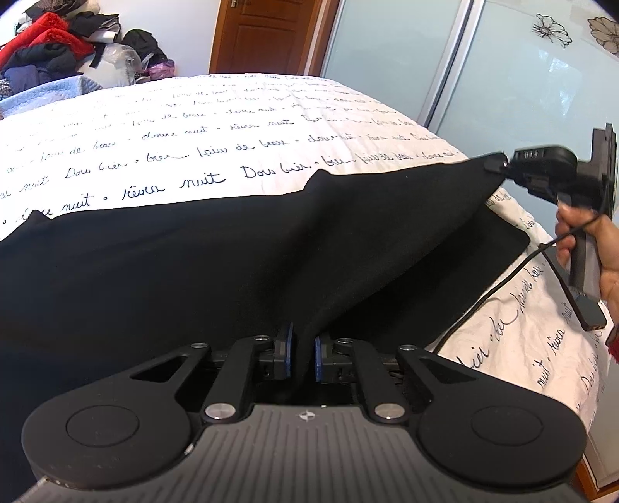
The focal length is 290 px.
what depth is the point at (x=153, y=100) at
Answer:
About 0.407 meters.
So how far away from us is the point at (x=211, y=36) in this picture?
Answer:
About 1.669 meters.
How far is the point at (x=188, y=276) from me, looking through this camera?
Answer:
About 0.165 meters.
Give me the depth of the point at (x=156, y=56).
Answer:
About 1.414 meters.
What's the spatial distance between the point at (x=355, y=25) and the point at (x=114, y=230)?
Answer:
About 1.406 meters.
